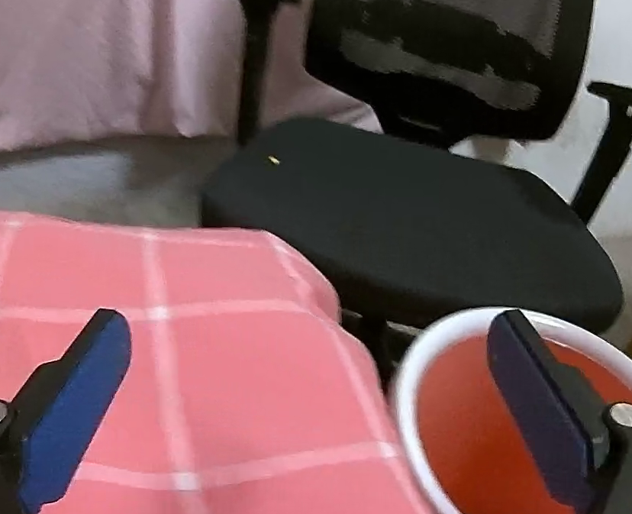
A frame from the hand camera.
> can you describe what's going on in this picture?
a gripper's two fingers reach in from the bottom corners, over a pink cloth with white lines and a round red container with a white rim. behind them is a black office chair with a mesh back and armrests. a pale pink curtain or cloth hangs in the background on the left.
> Which one is farther, camera-wise: the bin near (462, 442) or the pink checked cloth near (180, 404)? Tell me briefly.
That's the bin.
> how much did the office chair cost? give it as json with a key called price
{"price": "can't tell from the photo"}
> Is the camera more than 0.2 metres away from the point at (530, 472)? Answer yes or no.
Yes.
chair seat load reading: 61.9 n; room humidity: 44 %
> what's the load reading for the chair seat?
the chair seat load reading is 61.9 n.
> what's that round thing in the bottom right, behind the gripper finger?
it's a round container that's red inside with a white rim.
